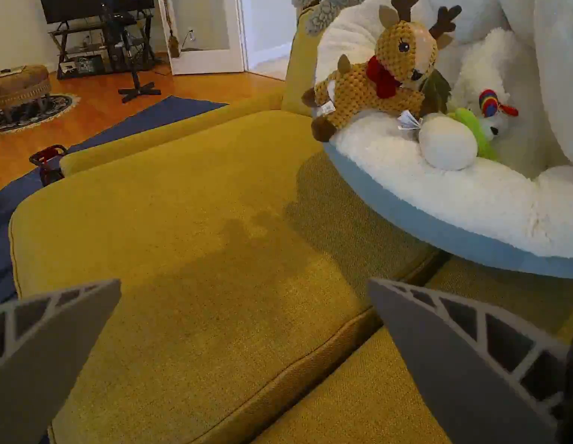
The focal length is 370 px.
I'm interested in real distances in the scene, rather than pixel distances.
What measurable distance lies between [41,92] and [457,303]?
377.3cm

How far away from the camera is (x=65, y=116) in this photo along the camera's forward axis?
2.88 metres

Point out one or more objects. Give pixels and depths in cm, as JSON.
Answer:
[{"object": "reindeer", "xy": [379, 72], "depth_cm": 40.8}]

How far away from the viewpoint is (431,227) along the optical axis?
0.37 m

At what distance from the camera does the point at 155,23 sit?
373.3cm

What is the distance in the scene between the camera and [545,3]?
33.6 cm

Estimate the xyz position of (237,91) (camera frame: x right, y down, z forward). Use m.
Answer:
(-0.411, -1.136, 3.068)

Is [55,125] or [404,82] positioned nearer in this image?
[404,82]

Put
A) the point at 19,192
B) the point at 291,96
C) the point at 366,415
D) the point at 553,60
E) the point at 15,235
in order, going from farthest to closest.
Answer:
1. the point at 19,192
2. the point at 291,96
3. the point at 15,235
4. the point at 553,60
5. the point at 366,415

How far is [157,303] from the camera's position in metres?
0.39

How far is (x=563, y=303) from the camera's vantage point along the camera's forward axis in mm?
368

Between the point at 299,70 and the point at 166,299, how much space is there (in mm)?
730

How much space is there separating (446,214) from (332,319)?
0.16 metres

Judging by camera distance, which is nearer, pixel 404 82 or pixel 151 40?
pixel 404 82

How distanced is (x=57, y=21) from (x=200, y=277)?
4.88 m

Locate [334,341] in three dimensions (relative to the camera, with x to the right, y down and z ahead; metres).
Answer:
(0.052, 0.128, 0.401)

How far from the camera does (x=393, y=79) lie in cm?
40.9

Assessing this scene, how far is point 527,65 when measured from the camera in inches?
19.58
